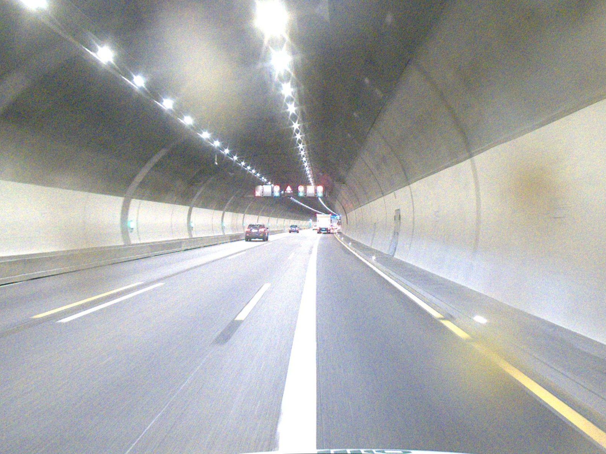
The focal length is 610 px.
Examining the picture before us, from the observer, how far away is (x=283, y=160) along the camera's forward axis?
223 feet

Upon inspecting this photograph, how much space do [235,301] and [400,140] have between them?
11607 mm

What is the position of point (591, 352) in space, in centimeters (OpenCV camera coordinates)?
(332, 137, 689)

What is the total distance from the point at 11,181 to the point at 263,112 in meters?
16.2

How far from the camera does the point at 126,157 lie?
36323 millimetres

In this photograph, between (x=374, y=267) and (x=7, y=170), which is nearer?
(x=374, y=267)

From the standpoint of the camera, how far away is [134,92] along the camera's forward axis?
1100 inches

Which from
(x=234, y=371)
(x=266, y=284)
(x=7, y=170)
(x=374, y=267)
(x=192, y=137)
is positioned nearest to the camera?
(x=234, y=371)

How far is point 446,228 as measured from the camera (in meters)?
18.2

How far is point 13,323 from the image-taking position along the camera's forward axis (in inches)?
388

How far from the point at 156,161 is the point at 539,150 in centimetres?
3492

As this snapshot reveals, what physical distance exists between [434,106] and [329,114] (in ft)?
49.5

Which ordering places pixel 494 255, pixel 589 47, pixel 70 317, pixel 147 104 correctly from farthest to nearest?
pixel 147 104 > pixel 494 255 > pixel 70 317 > pixel 589 47

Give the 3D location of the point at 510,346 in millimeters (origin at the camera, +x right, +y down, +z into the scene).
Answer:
(2594, 1423, 7547)

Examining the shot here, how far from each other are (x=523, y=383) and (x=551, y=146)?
4990 millimetres

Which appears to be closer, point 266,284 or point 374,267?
point 266,284

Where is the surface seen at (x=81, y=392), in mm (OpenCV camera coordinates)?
(-2062, 1466, 5806)

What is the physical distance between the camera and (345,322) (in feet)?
31.6

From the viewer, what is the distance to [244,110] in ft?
124

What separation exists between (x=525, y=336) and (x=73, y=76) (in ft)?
67.8

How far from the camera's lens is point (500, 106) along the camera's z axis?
11.5 meters

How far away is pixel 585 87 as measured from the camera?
319 inches

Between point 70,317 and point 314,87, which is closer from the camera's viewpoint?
point 70,317
